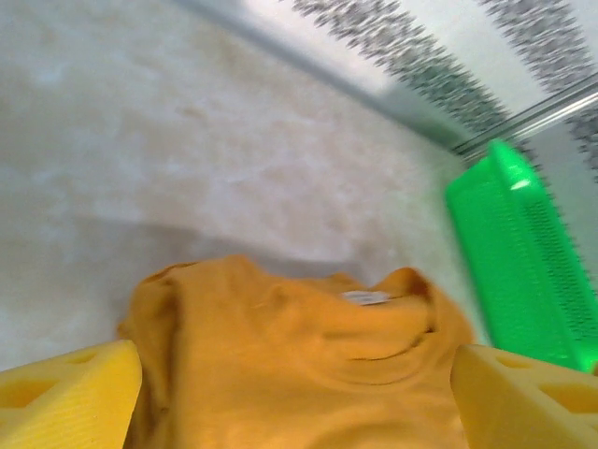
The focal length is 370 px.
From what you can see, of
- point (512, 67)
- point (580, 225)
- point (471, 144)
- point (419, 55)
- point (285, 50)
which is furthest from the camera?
point (471, 144)

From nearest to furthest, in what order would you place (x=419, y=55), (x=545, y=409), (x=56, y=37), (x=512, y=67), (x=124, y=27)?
1. (x=545, y=409)
2. (x=56, y=37)
3. (x=124, y=27)
4. (x=419, y=55)
5. (x=512, y=67)

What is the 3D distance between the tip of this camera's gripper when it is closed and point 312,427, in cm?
11.6

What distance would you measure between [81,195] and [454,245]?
1.610ft

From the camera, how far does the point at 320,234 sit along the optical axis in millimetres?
339

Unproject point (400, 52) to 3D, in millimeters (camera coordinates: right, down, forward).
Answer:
(144, -234, 489)

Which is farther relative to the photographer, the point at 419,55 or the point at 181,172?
the point at 419,55

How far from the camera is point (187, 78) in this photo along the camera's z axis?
0.298m

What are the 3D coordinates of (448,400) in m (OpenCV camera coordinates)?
(0.118, 0.131, 0.276)

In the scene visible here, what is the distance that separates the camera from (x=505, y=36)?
496mm

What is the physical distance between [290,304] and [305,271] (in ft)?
0.347

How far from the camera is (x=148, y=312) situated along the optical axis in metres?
0.166

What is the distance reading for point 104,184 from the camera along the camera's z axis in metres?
0.219

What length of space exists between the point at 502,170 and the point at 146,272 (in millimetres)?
479

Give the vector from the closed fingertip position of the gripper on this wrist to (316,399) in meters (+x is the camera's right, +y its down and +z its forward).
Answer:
(0.012, 0.058, 0.102)

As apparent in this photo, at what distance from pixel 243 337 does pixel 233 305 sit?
0.016m

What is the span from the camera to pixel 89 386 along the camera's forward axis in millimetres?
73

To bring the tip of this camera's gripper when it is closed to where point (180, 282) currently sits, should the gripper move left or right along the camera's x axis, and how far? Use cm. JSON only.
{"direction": "left", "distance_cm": 5.2}

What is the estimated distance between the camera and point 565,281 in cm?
62.4

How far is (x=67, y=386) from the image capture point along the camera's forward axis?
68 mm

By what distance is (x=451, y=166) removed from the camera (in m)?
0.661

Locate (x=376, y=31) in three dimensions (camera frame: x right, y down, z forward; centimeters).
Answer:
(10.2, -24.0, 44.7)

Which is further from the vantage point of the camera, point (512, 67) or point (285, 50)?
point (512, 67)

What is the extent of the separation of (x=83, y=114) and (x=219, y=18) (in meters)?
0.202

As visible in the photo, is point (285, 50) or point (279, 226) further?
point (285, 50)

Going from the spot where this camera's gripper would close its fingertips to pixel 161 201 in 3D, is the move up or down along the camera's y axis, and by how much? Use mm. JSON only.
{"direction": "up", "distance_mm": 51}

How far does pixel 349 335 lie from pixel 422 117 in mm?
516
